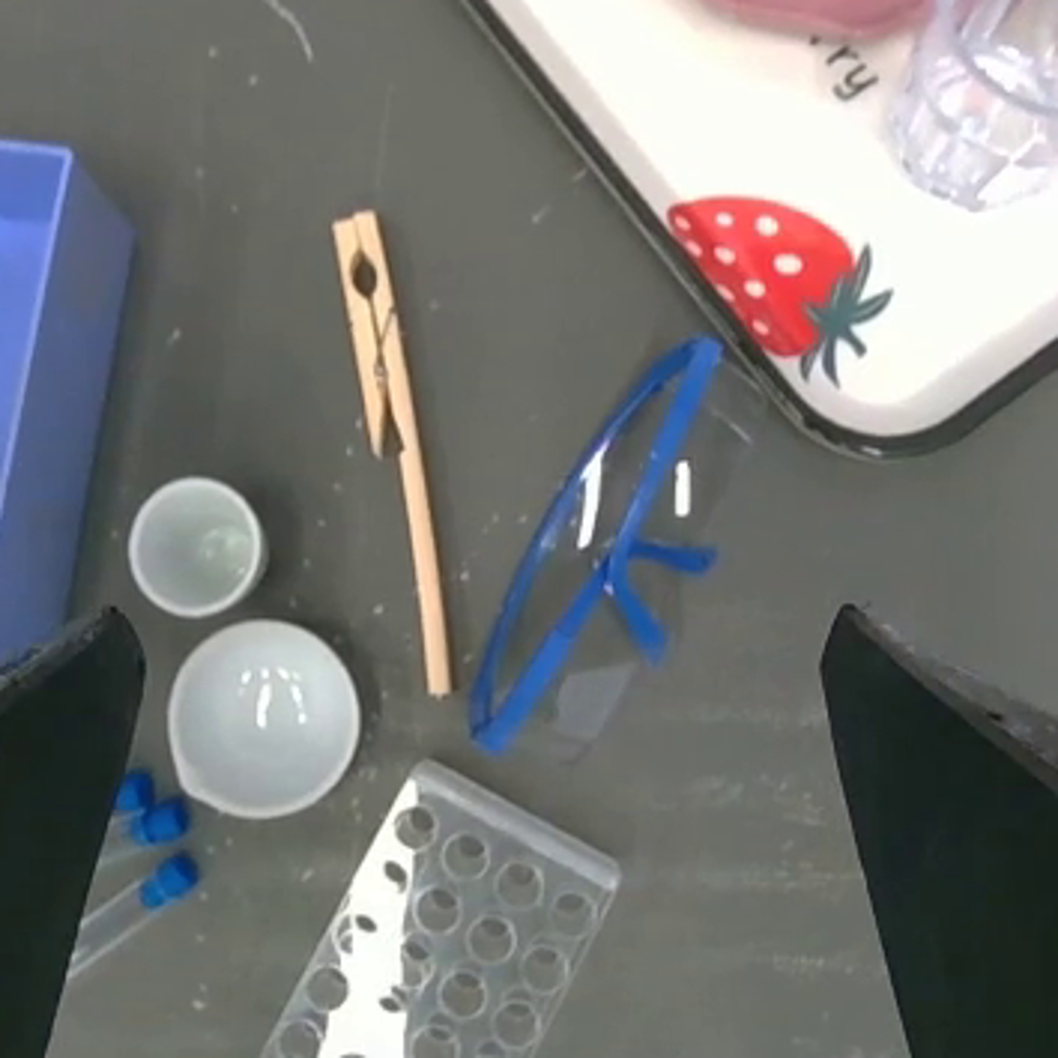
Toward the white dish @ [264, 712] in the image: is the blue cap @ [180, 877] moved up or down?
(1) down
(2) up
=> (2) up
Is the white dish @ [264, 712] too wide to grasp if the fingers open to 15 centimetres?
(1) No
(2) Yes
=> (1) No
To place the white dish @ [264, 712] at the horizontal centre of the image, should we move it left or right?
(1) left
(2) right
=> (2) right
